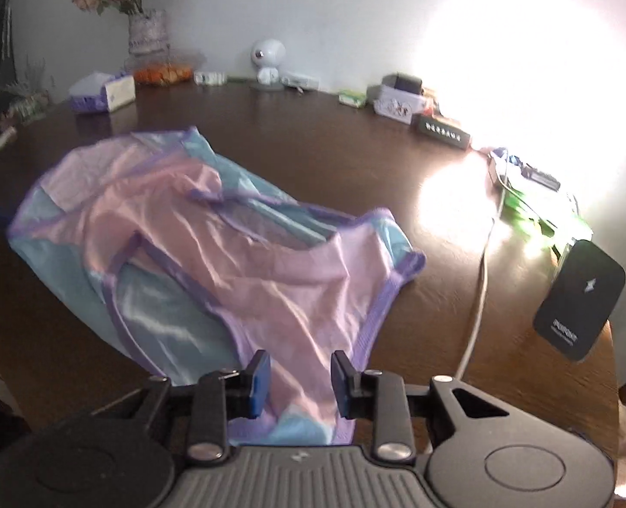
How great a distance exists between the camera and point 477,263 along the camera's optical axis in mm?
301

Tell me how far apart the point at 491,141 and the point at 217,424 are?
698 millimetres

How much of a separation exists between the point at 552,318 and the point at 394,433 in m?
0.23

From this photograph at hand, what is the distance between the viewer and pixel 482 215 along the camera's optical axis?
37.6cm

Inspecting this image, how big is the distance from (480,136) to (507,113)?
0.334 ft

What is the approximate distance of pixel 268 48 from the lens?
630 mm

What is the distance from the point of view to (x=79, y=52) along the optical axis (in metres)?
1.09

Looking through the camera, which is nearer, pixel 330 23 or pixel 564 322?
pixel 564 322

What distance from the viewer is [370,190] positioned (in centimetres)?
37.6

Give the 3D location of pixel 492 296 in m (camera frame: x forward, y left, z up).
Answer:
(0.268, -0.171, -0.037)

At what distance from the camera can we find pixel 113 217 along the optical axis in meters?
0.27

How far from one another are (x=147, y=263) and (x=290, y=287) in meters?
0.12

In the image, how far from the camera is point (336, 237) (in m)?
0.26

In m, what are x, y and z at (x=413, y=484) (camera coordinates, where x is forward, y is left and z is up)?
(0.044, -0.019, -0.040)

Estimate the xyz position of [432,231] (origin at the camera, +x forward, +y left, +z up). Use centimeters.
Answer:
(32.9, -12.9, 2.6)

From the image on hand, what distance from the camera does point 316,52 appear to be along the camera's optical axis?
685 millimetres

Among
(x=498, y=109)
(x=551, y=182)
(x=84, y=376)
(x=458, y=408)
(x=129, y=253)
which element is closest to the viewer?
(x=458, y=408)

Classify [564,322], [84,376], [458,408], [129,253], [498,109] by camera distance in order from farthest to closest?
[498,109]
[129,253]
[564,322]
[84,376]
[458,408]

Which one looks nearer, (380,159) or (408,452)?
(408,452)

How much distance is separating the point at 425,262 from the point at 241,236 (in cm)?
16.4

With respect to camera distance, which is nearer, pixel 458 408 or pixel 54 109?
pixel 458 408

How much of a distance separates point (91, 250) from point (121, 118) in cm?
44.5

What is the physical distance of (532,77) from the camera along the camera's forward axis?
47.1cm
